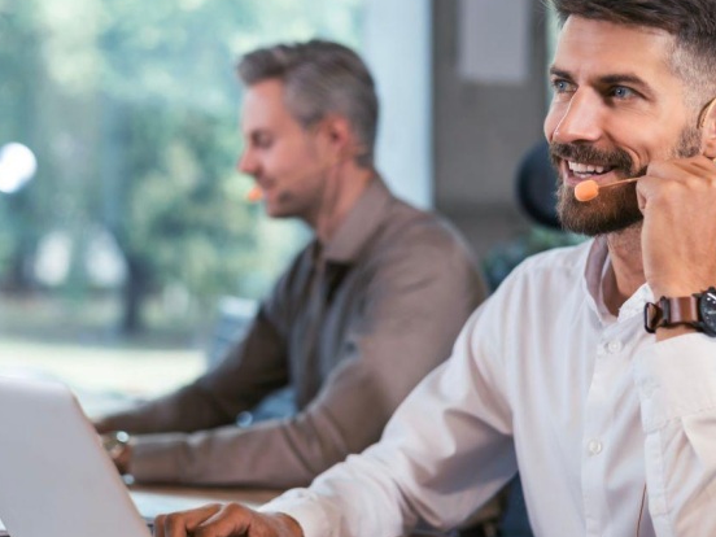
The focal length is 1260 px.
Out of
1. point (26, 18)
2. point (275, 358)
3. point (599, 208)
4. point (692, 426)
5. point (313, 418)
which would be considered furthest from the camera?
point (26, 18)

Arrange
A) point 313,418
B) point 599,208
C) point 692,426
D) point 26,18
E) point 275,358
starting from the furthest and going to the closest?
point 26,18 > point 275,358 > point 313,418 > point 599,208 > point 692,426

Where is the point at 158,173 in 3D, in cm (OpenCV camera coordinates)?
(-68, -33, 429)

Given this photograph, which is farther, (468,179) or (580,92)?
(468,179)

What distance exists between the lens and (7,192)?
409cm

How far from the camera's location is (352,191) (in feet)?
8.44

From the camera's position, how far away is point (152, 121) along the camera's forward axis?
14.0ft

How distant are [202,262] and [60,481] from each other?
3286 mm

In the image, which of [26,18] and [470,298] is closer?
[470,298]

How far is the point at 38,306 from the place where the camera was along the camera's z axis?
4.20 metres

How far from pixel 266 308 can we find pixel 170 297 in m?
1.71

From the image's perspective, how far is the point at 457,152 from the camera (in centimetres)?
409

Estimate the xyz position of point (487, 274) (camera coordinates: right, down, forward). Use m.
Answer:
(0.33, 0.01, 3.23)

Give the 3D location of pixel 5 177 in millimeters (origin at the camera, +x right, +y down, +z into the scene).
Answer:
(-1145, -298, 4070)

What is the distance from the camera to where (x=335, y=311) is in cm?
238

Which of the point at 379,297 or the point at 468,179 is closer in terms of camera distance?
the point at 379,297

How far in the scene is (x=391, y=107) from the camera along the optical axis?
415cm

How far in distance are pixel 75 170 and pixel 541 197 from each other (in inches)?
88.0

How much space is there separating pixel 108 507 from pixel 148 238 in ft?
10.8

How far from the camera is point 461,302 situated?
2.23 meters

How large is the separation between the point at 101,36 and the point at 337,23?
822mm

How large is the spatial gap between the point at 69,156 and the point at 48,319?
1.82 feet

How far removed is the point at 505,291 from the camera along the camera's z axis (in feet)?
5.65
